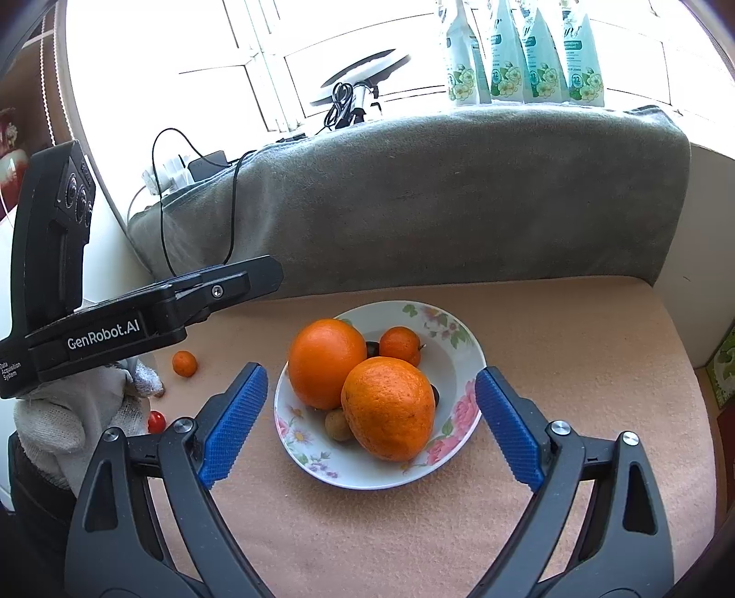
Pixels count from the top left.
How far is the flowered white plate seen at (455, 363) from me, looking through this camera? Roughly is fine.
9 inches
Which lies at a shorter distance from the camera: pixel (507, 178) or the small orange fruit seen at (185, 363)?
pixel (507, 178)
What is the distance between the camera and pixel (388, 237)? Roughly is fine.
11 inches
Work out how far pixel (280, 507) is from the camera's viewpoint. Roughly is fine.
7 inches
